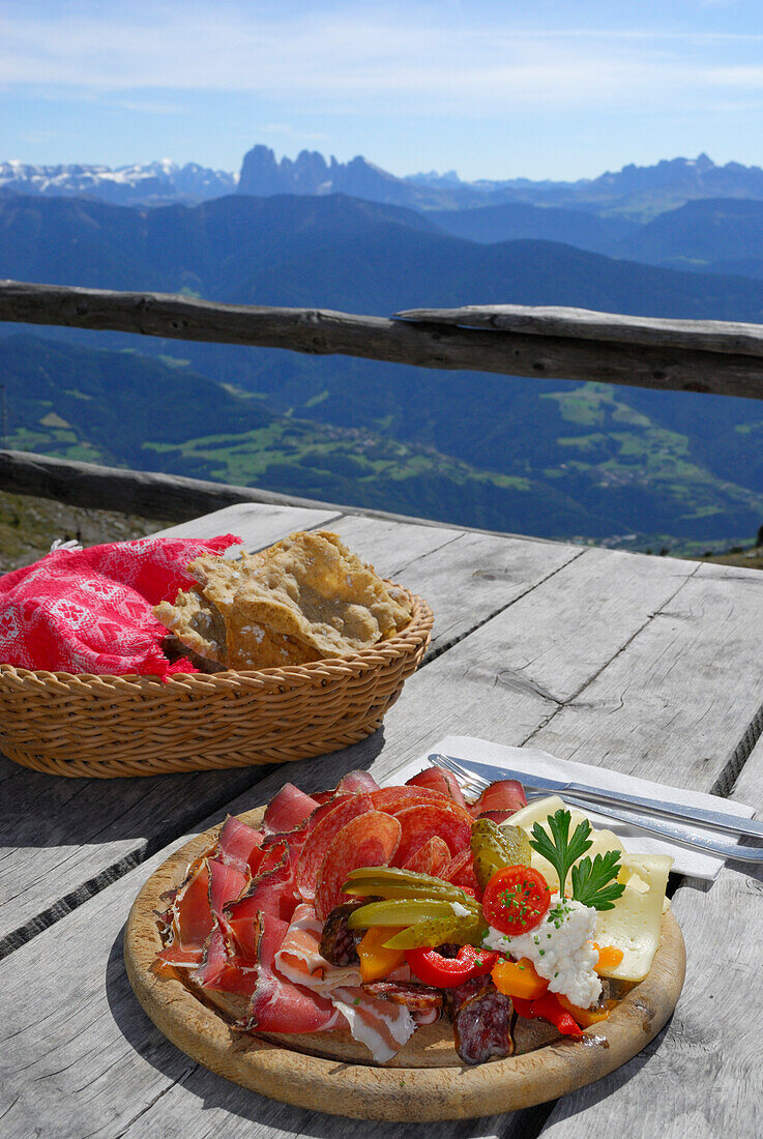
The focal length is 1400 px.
straight-line distance the salami slice near column 354, row 854 to the parsley sprig near column 587, row 869: 105 millimeters
straight-line distance the cracker bread in basket near column 284, row 606 to the spot at pixel column 233, row 592: 37 millimeters
straight-line distance the spot at pixel column 551, row 712 to the spot at pixel column 761, row 840: 218 millimeters
camera proximity the cracker bread in basket near column 284, row 606 vs the salami slice near column 354, row 854: the salami slice
the parsley sprig near column 587, row 869 depth (from camera): 625 millimeters
